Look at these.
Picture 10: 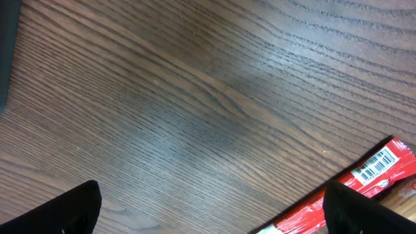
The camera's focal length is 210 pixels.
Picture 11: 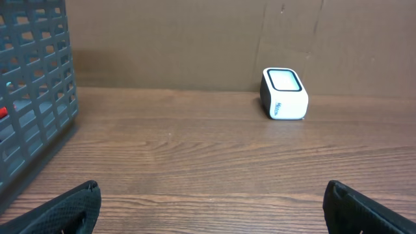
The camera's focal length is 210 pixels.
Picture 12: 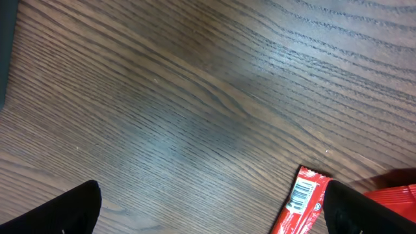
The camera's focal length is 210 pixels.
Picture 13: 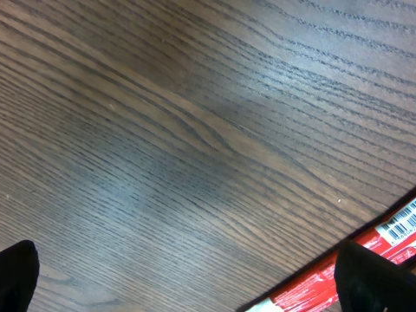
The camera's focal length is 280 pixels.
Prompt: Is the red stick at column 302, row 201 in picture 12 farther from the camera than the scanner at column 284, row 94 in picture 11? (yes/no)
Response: No

